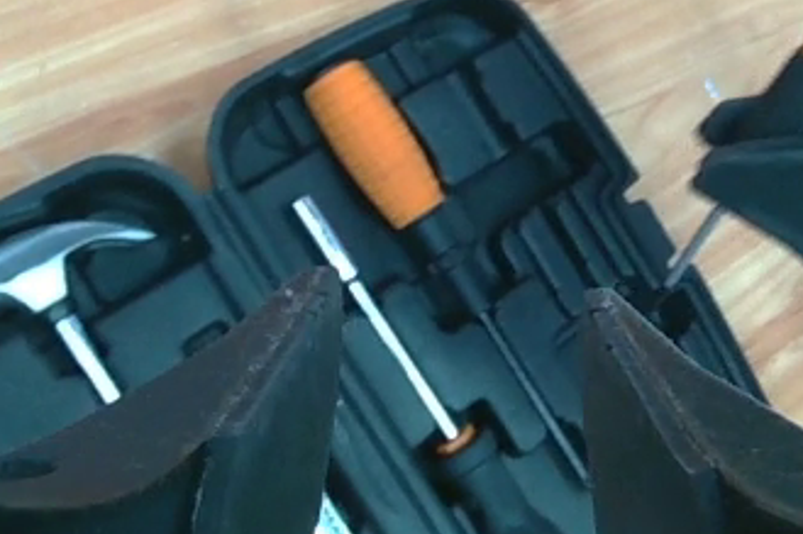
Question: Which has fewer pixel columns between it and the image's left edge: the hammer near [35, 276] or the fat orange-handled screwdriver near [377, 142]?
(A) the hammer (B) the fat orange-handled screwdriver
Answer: (A) the hammer

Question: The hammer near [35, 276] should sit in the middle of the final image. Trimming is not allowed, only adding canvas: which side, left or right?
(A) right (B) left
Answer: (B) left

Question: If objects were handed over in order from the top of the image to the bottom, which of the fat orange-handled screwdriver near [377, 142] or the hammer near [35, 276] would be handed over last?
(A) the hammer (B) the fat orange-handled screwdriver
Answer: (A) the hammer

